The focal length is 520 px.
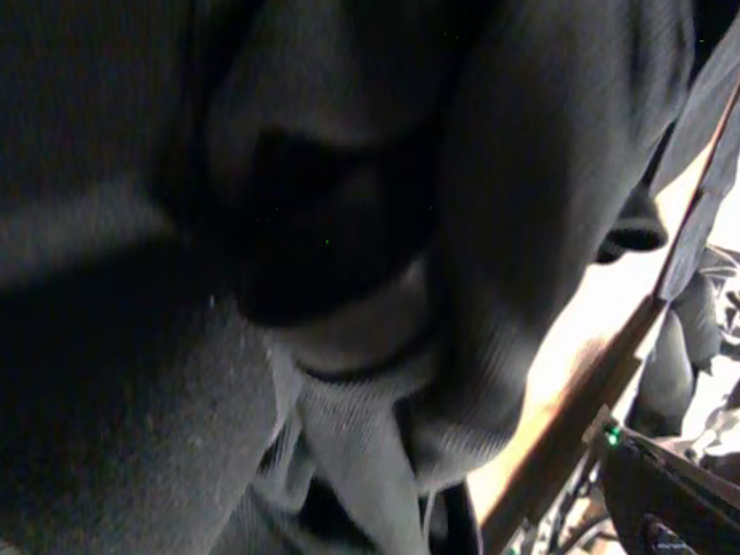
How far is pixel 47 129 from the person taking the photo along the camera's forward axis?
0.217 feet

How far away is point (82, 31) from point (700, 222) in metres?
0.684

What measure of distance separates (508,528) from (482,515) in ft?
0.093

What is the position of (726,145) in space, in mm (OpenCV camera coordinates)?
(383, -142, 563)

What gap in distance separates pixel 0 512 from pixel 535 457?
1.215 feet

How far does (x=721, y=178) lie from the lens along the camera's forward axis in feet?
1.982

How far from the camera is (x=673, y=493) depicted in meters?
0.077

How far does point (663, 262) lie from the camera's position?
0.552m

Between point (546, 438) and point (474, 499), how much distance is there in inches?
4.47

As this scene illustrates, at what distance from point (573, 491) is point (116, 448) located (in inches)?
15.37

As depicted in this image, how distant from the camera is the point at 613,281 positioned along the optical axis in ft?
1.257

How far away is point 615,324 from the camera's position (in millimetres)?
453

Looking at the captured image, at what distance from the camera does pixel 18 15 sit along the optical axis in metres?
0.060

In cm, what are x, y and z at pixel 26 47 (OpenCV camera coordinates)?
(-4.1, -2.8, 6.2)

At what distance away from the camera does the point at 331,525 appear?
12.0 centimetres

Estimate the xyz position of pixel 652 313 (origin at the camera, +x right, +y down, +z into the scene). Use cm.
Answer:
(28.6, 3.7, 53.0)

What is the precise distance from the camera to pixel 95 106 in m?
0.069
